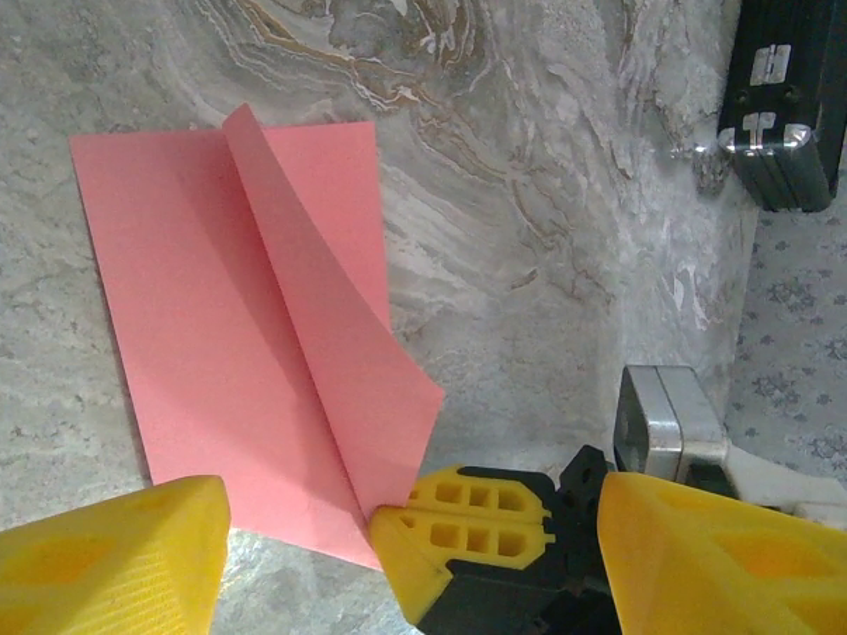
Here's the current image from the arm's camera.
[request] What vertical correction in the tool frame aligns the tool tip with the paper near (x=239, y=247) in inches?
[reply] 0.6 up
[request] Looking at the image, is the paper near (x=239, y=247) situated on the gripper's left or right?
[reply] left
[request] How much more forward travel do the fingers need to be level with the paper near (x=239, y=247) in inches? Digits only.
[reply] 3.2
